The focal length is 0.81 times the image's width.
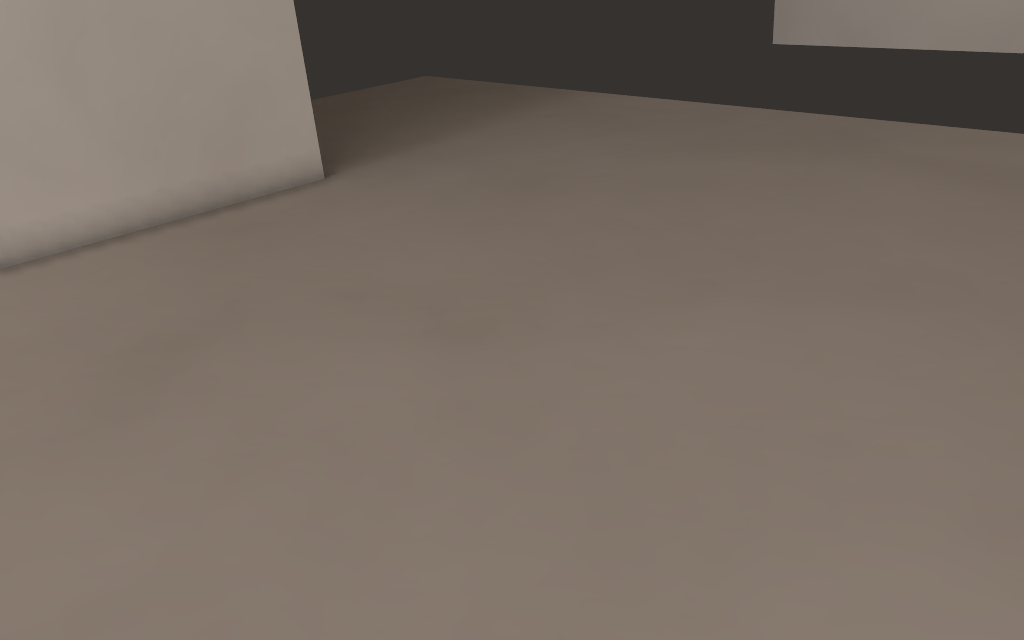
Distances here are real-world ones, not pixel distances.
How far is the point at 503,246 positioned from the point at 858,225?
1.169 feet

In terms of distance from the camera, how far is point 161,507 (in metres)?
0.50

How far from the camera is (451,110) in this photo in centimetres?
155.4

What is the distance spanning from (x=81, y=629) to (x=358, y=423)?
0.675ft

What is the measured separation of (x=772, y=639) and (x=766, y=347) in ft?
0.94

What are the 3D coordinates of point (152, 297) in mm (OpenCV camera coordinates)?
(-347, -22, 807)

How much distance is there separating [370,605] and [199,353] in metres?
0.35

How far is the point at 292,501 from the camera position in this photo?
1.611 ft

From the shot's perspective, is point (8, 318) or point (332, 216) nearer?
point (8, 318)

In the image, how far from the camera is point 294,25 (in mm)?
1081

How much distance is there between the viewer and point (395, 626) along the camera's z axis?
15.56 inches

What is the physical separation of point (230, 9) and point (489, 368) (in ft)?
2.17

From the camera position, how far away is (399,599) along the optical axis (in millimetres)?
411

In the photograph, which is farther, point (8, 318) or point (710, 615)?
point (8, 318)

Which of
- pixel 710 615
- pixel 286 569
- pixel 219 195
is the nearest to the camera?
pixel 710 615

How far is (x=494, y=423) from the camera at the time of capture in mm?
552

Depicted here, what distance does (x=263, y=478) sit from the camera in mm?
515

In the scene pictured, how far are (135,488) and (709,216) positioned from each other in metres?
0.62

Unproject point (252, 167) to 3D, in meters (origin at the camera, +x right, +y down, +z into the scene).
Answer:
(-0.339, -0.199, 1.092)

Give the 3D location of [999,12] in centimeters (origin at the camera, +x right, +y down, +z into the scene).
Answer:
(95.5, -60.2, 163.9)

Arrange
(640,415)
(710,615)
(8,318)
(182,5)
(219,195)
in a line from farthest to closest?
(219,195) → (182,5) → (8,318) → (640,415) → (710,615)

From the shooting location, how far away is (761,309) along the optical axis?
2.224 feet

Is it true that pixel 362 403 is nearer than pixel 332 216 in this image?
Yes
